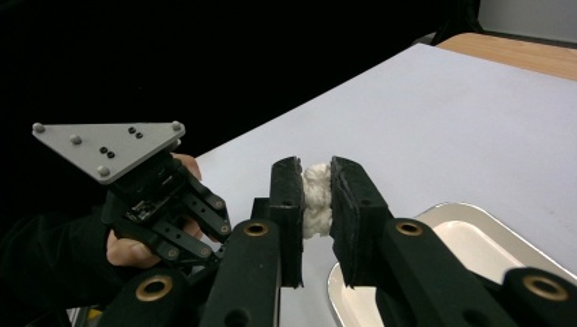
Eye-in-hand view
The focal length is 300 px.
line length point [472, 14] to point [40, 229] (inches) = 60.0
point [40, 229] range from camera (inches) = 14.2
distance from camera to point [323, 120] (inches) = 19.3
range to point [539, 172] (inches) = 10.9
